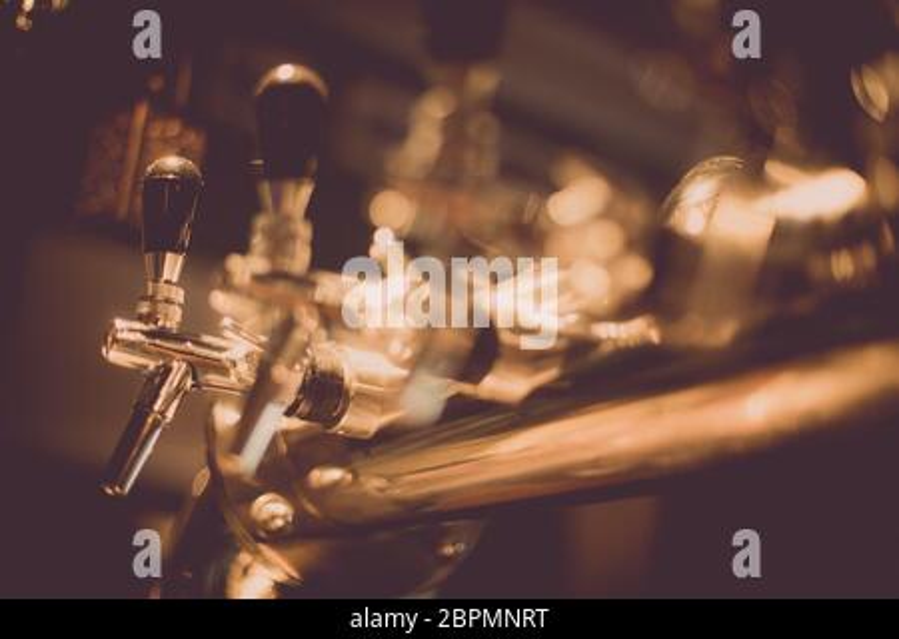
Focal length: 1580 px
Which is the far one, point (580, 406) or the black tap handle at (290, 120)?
the black tap handle at (290, 120)

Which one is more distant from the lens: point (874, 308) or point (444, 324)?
point (444, 324)

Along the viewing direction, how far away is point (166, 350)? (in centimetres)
approx. 75.8 cm

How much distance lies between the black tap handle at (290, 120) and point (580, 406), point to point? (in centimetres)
approx. 27.9 cm

